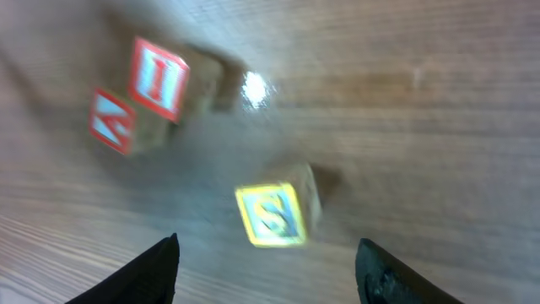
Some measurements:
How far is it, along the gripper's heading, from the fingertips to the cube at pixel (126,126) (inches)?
2.5 in
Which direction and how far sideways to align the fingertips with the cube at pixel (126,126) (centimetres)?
7.4 cm left
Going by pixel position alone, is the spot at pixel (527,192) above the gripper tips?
yes
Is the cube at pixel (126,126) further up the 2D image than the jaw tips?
yes
